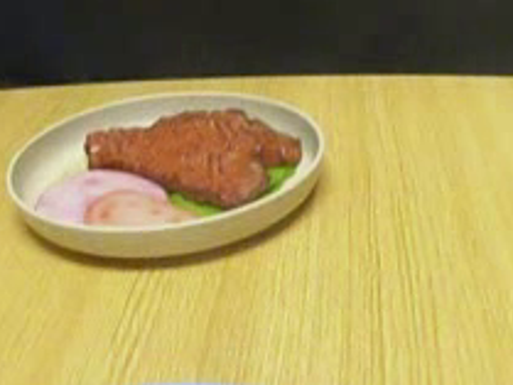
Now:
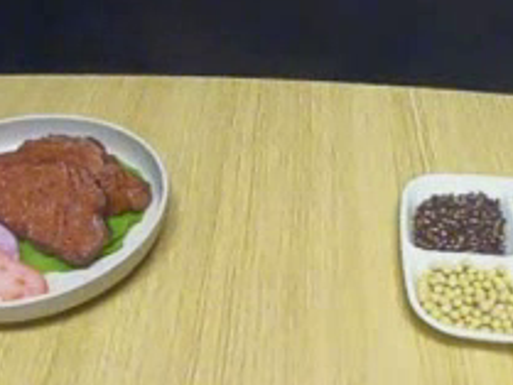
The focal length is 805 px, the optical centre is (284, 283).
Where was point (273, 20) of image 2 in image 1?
[384, 25]
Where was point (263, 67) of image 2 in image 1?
[376, 73]
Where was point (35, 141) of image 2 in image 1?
[171, 115]
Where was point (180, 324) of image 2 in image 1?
[355, 254]
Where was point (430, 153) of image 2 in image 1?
out of view
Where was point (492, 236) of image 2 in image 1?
out of view
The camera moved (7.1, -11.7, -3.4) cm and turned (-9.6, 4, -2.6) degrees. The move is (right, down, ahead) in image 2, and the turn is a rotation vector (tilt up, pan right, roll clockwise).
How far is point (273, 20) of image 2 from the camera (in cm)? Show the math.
In image 1: (384, 25)
Lens distortion: too large to triangulate
Depth by eye ~ 71.2 cm
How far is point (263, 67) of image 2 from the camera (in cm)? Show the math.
In image 1: (376, 73)
Lens distortion: too large to triangulate
Depth by eye ~ 75.0 cm
